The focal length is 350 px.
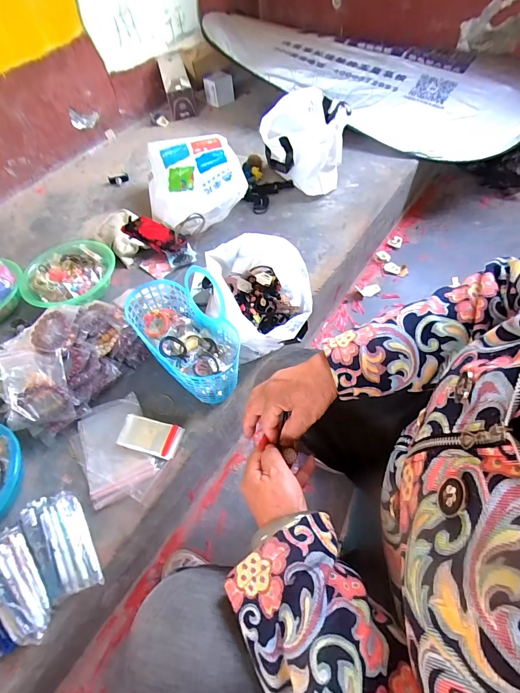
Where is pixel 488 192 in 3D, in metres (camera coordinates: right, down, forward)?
(0.884, -0.595, 1.338)

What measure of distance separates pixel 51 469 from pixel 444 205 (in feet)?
4.935

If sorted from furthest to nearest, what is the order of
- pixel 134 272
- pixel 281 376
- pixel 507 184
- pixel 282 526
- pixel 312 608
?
1. pixel 507 184
2. pixel 134 272
3. pixel 281 376
4. pixel 282 526
5. pixel 312 608

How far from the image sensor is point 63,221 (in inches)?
46.57

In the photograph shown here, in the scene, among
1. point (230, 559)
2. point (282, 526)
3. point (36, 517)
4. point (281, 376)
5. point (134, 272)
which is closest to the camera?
point (282, 526)

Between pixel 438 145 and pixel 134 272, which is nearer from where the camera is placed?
pixel 134 272

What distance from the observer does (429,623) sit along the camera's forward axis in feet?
0.624

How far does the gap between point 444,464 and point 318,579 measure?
0.133 meters

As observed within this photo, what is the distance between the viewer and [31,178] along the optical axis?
4.454ft

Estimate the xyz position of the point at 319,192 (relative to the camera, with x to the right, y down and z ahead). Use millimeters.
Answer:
(202, -526, 1179)

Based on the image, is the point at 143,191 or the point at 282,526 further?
the point at 143,191

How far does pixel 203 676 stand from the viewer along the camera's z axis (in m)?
0.267

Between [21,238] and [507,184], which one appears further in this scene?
[507,184]

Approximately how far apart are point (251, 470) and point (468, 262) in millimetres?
1136

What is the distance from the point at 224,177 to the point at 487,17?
55.73 inches

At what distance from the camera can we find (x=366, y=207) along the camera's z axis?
107.9cm

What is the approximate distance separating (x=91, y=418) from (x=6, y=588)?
29.7 cm

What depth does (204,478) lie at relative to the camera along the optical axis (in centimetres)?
78.9

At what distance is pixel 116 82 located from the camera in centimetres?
149.0

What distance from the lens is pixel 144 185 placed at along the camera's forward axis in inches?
49.96

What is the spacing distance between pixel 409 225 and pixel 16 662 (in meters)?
1.500

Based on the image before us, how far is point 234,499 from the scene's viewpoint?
0.791 meters

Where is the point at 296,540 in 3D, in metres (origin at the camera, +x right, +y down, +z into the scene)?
(0.031, 0.164, 0.293)
